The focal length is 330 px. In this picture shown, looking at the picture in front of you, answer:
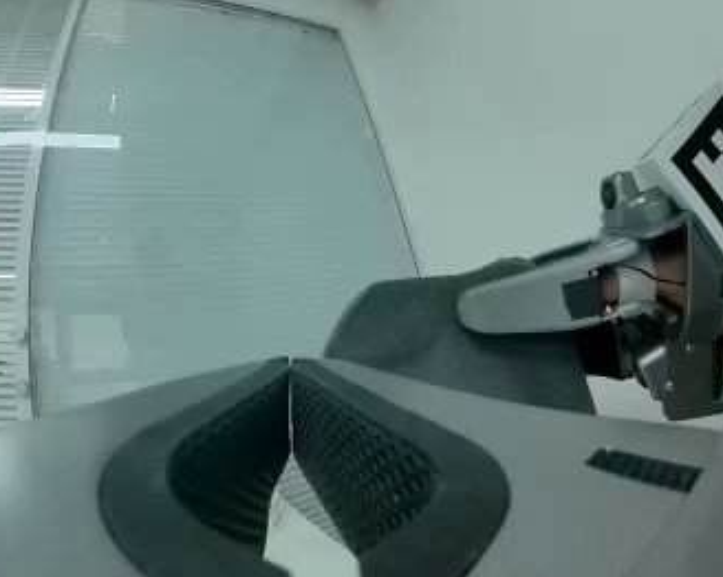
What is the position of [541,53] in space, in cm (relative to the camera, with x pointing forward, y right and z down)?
(86.4, 61.9, -70.6)

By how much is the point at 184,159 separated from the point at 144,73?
334mm

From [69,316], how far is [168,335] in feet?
0.758

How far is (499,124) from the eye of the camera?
101.9 centimetres

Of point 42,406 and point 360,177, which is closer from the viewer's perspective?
point 42,406

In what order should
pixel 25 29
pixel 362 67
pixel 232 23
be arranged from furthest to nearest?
pixel 362 67 > pixel 232 23 > pixel 25 29

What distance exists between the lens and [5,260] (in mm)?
484

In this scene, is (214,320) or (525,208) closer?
(214,320)

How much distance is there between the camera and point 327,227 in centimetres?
100.8

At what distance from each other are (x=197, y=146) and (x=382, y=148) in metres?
0.721

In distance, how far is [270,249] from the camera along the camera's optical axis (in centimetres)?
88.2

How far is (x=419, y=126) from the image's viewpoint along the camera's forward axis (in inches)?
49.47

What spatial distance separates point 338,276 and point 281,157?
413 millimetres

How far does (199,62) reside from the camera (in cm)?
82.7

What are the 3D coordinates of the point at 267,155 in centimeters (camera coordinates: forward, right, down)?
(92.7, -28.1, -40.5)

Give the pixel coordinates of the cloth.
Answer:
[435, 324]

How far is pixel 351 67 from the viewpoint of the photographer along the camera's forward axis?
48.75 inches

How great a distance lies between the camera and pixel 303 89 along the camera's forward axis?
105.9 cm
